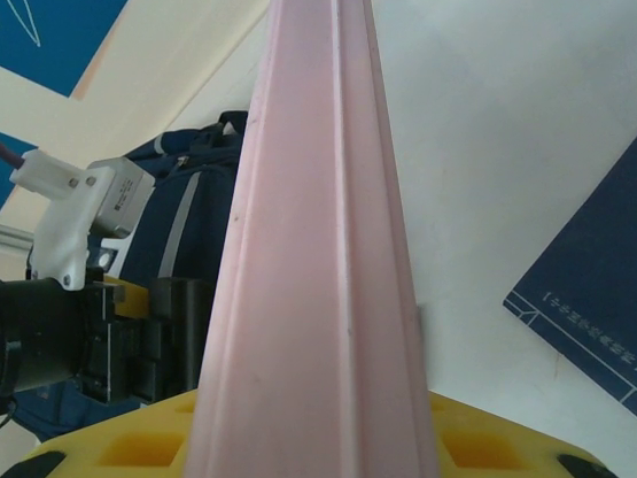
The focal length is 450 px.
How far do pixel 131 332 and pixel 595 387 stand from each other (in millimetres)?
222

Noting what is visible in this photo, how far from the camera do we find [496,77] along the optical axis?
289 mm

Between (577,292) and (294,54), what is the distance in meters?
0.185

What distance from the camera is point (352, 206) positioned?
7.4cm

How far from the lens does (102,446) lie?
2.49 inches

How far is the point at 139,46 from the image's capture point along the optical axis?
0.598 meters

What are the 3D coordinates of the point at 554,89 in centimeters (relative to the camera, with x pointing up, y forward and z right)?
(8.5, 26.0, 13.4)

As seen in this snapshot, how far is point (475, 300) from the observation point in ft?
0.844

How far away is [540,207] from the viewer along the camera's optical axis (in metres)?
0.247

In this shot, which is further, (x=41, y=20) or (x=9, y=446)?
(x=9, y=446)

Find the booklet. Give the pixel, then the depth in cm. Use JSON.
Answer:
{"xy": [607, 300], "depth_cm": 20.6}

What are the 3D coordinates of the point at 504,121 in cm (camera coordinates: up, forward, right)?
(7.1, 27.7, 11.3)

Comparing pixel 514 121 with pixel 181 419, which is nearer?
pixel 181 419

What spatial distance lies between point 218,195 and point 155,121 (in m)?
0.429

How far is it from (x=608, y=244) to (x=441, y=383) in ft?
0.367

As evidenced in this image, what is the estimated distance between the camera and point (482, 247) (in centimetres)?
26.3

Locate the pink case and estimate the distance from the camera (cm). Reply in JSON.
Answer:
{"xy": [320, 254], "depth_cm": 6.9}

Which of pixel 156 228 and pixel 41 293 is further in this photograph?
pixel 156 228

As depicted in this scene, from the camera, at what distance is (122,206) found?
250 millimetres
